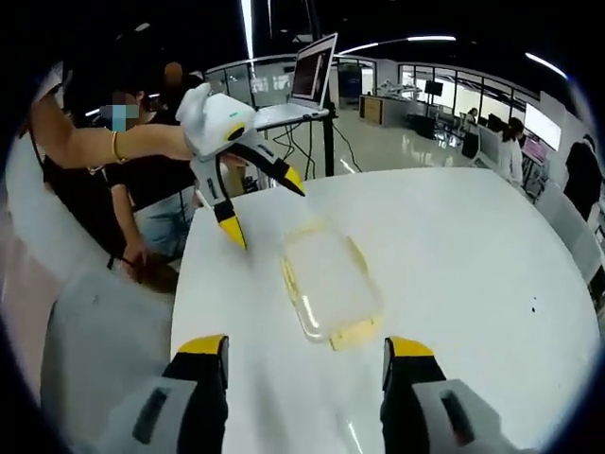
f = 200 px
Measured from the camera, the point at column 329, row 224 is 0.348 meters away.
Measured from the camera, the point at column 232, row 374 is 0.182 meters away.
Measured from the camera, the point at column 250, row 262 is 0.300 meters away.
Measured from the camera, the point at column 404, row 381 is 0.059 meters away.
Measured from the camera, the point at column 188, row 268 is 0.302 meters away.
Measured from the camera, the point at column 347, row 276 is 0.268 meters away.
